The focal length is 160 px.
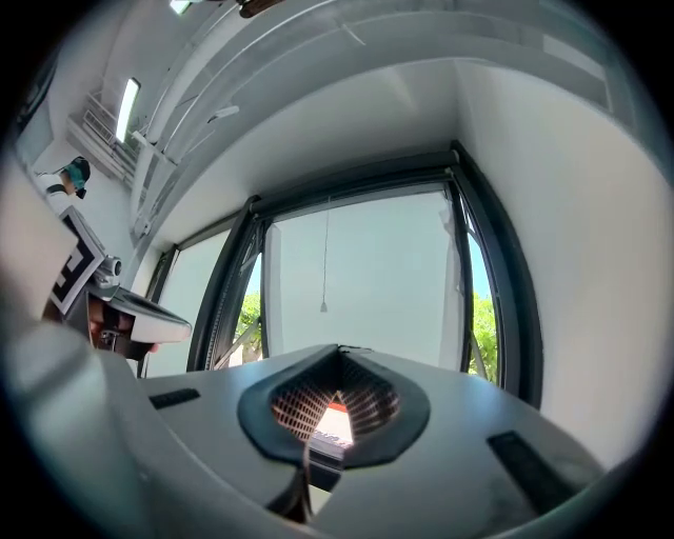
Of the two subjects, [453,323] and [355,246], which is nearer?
[453,323]

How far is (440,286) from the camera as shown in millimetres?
431

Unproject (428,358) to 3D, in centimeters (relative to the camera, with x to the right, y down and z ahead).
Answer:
(28.1, 28.8, 41.6)

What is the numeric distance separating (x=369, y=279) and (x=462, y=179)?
414mm

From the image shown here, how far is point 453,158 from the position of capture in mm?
353

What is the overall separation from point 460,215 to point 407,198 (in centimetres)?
19.0

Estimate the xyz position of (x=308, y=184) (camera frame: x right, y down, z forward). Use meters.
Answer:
(-0.112, -0.307, 0.555)

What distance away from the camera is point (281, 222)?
0.736 meters

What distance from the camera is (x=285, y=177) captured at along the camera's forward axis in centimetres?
62.7

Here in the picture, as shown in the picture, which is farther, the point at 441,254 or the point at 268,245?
the point at 268,245

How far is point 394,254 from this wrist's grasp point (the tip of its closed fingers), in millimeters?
452

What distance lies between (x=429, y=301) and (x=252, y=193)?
0.913m

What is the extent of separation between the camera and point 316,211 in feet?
2.097

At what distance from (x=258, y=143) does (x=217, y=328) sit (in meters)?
0.710

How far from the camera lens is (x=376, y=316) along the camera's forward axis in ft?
1.652

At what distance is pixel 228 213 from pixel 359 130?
908 millimetres

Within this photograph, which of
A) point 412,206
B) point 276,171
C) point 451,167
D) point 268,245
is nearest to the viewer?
point 451,167

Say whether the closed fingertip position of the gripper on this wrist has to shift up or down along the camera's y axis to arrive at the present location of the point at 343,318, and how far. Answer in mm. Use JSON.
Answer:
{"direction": "down", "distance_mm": 133}

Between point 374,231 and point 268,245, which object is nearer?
point 374,231

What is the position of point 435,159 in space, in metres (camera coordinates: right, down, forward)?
(0.291, -0.318, 0.378)

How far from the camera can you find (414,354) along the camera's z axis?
43.5 centimetres

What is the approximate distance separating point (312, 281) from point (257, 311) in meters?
0.310

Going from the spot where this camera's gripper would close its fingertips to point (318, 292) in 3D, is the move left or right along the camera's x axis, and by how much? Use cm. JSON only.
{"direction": "left", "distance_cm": 6.7}

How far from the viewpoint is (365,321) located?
515 millimetres

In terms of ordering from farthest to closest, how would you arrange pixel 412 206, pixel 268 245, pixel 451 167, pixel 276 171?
pixel 268 245
pixel 276 171
pixel 412 206
pixel 451 167

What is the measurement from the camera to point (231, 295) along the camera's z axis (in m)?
0.556

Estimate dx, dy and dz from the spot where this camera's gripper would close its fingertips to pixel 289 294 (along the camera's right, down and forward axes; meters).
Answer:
(-0.203, 0.068, 0.556)
